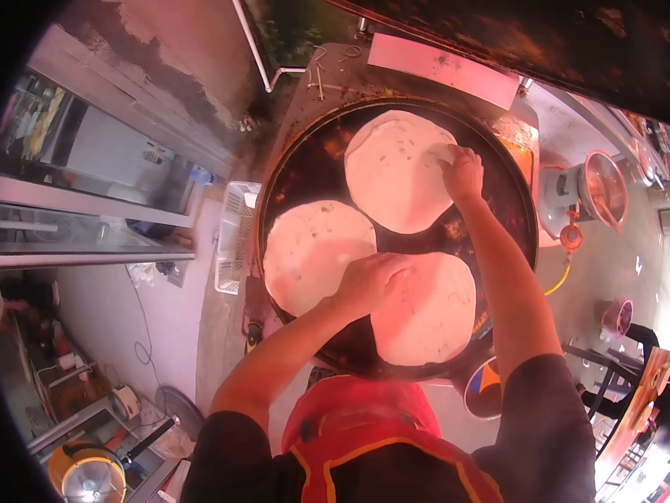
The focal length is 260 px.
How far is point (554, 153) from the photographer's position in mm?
648

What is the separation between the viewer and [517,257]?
0.283m

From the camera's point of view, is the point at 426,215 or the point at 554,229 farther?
the point at 554,229

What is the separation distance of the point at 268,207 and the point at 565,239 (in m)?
0.829

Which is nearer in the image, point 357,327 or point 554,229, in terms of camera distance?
point 357,327

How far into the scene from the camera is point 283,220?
48.2 centimetres

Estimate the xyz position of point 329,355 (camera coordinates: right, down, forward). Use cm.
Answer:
(-1.5, 19.9, 46.6)

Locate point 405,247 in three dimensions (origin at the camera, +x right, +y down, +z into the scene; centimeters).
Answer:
(13.3, -0.7, 47.8)

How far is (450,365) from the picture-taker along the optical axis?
45.5cm

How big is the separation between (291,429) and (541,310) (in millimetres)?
524

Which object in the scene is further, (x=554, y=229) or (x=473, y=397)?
(x=554, y=229)

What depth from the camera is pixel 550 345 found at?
206 millimetres

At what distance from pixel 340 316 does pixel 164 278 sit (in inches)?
51.77

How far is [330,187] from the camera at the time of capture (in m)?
0.479

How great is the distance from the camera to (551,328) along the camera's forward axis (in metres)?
0.215

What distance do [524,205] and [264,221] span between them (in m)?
0.557

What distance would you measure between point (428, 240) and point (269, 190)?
1.065ft

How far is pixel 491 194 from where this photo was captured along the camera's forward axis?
1.523 ft

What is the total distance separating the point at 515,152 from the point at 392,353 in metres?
0.559

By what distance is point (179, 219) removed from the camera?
1.222 metres

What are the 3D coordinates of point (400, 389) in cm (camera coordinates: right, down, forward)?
(16.6, 37.5, 60.7)
